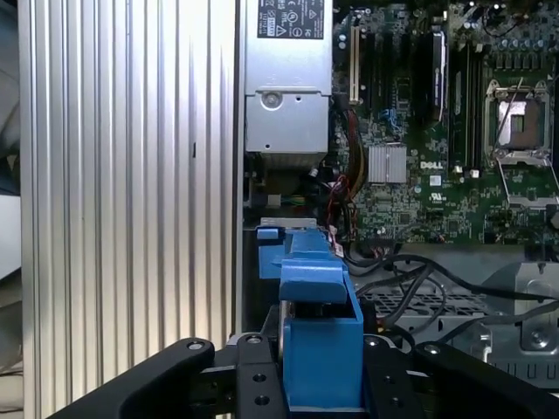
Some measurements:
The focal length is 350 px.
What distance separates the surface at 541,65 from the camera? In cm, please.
39.6 centimetres.
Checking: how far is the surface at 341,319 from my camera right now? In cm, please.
10.6 centimetres.
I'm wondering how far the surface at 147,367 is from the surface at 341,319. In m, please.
0.058 metres.
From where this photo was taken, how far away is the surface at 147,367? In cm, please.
9.8 centimetres.
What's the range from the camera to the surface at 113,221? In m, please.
0.428 metres.
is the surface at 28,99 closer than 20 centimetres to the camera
No.
